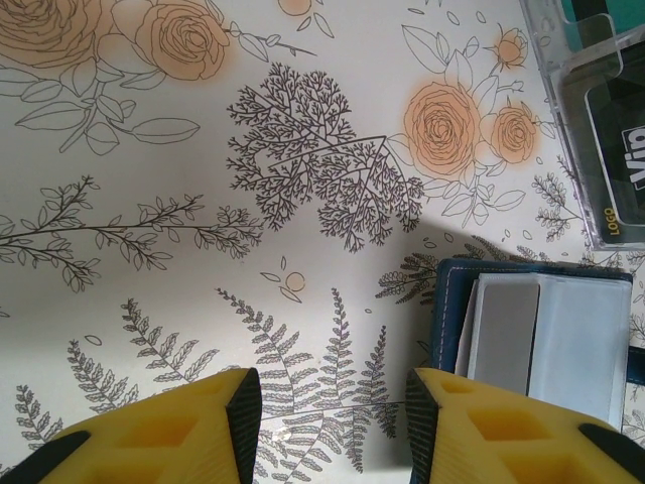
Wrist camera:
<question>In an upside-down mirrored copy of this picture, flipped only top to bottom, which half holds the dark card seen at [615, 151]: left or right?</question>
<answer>Right</answer>
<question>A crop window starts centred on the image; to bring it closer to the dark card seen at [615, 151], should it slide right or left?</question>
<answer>Right</answer>
